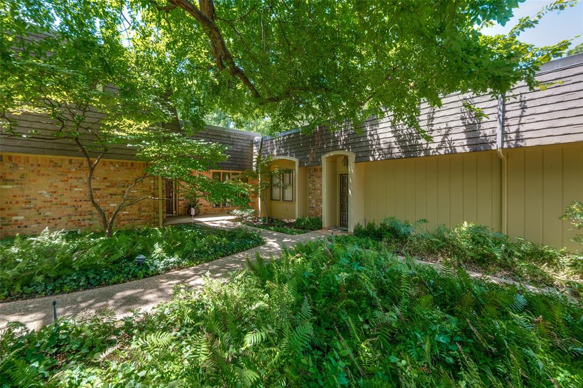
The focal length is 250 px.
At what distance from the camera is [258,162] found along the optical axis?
1055cm

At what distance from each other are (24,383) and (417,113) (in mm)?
6308

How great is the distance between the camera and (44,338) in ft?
7.35

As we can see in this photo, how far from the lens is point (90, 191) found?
18.5 ft

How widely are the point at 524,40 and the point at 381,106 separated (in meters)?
2.90

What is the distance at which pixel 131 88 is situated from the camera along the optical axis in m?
5.54

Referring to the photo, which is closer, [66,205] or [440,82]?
[440,82]

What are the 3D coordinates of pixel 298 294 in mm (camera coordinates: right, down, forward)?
(68, 1048, 2562)

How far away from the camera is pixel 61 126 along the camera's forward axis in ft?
18.0

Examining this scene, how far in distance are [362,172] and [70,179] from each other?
883 centimetres

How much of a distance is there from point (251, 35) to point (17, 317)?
670 centimetres

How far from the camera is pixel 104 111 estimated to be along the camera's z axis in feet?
18.4

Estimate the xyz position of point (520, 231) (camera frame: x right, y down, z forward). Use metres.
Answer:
(4.91, 0.81, 5.27)

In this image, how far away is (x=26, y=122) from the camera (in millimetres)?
6207

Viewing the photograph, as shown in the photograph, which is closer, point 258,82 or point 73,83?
point 73,83

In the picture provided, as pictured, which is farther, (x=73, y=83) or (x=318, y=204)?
(x=318, y=204)

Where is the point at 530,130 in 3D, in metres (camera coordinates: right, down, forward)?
(4.68, -1.23, 4.79)

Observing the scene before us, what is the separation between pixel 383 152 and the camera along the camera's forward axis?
23.3 feet

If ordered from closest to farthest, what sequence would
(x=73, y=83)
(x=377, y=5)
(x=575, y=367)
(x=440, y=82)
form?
(x=575, y=367), (x=377, y=5), (x=440, y=82), (x=73, y=83)

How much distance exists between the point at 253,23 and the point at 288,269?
5.75 m

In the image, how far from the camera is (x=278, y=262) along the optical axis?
3.92 meters

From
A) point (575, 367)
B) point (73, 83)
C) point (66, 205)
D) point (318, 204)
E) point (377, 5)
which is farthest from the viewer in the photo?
point (318, 204)

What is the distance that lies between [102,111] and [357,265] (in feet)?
21.1
